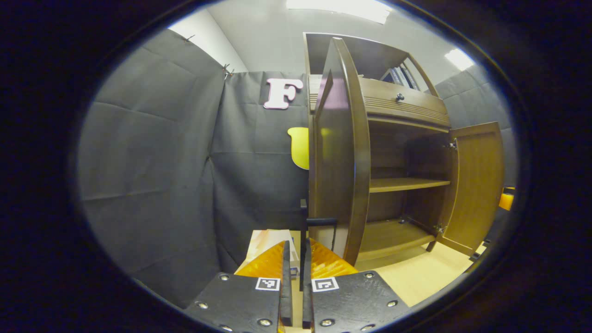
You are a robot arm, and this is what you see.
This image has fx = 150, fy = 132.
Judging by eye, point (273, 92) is 1002 millimetres from the camera.
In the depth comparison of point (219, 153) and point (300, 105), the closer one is point (219, 153).
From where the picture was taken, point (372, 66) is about 625 millimetres away.
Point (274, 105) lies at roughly 986 millimetres from the camera.
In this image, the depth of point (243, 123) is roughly 930 millimetres.
